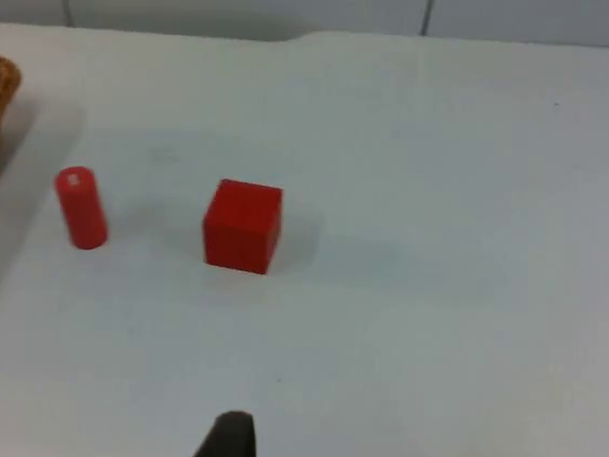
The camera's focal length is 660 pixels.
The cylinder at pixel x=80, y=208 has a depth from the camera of 48.7 cm.
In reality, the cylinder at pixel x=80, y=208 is 2.8 cm wide.
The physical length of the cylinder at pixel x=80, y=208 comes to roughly 6.5 cm.
